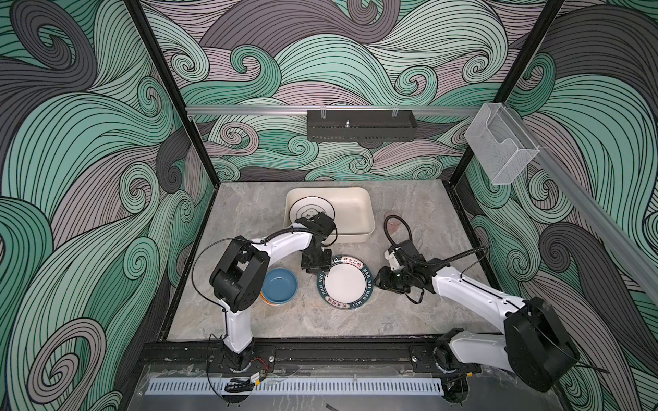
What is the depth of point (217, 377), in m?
0.723
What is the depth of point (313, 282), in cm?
91.5
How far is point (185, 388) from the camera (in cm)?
70.4
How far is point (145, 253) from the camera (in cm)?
79.6
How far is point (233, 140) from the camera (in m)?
1.109
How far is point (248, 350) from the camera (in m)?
0.653
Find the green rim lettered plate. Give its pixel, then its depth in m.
(350, 284), 0.893 m
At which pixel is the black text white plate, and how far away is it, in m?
(306, 207), 1.122 m
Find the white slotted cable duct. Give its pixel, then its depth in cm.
(292, 385), 71.1 cm
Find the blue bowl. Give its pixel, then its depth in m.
(280, 286), 0.802 m
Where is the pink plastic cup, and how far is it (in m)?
(393, 226), 0.999 m
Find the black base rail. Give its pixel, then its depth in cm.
(161, 355), 75.7 cm
